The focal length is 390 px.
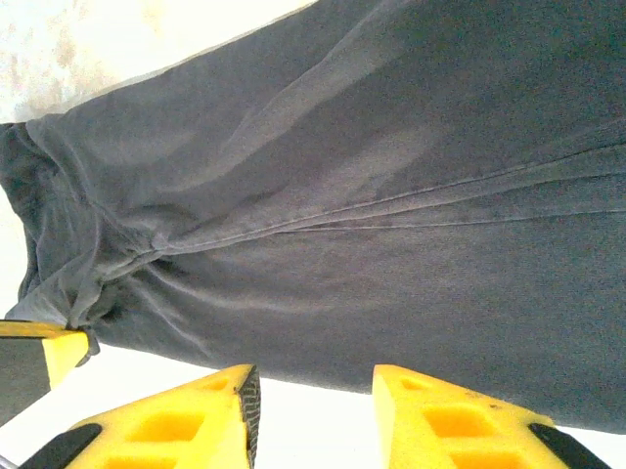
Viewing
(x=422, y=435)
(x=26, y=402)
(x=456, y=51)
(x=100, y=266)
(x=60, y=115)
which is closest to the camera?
(x=422, y=435)

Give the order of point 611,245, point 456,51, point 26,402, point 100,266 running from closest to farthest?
point 611,245
point 456,51
point 26,402
point 100,266

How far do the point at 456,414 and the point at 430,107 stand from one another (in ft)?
0.512

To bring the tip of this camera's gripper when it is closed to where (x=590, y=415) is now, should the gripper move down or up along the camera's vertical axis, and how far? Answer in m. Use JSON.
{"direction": "down", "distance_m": 0.043}

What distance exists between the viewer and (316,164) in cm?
22.8

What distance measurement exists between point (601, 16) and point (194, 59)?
0.235 meters

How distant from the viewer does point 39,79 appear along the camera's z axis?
38.9 centimetres

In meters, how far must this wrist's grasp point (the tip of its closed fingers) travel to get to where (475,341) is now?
0.127

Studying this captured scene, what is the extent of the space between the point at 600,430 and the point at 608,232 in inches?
3.43

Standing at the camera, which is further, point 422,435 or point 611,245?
point 611,245

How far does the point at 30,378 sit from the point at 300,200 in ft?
0.661

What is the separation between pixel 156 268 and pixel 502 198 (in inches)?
10.30

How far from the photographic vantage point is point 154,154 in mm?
306

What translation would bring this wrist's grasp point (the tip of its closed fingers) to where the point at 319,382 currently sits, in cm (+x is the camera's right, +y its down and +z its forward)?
(0.3, 5.6, 15.1)

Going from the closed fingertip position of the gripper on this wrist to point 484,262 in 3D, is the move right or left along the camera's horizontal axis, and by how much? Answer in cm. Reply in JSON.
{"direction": "right", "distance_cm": 8.2}

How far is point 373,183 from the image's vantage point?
21.0 cm

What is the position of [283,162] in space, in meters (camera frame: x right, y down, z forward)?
(-0.019, -0.047, 0.240)

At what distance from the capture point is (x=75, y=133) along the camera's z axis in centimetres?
36.3

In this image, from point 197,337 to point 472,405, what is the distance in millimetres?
264

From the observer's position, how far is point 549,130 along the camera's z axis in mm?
164

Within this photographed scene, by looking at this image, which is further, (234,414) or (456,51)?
(456,51)

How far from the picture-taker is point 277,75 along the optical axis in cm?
23.5

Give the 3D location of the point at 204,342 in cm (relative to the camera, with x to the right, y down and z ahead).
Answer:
(-8.4, 8.0, 29.7)

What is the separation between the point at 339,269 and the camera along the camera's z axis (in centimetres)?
22.7

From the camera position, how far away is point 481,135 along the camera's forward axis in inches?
7.01

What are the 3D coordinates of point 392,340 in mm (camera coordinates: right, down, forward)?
(44, 57, 214)

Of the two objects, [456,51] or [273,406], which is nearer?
[456,51]
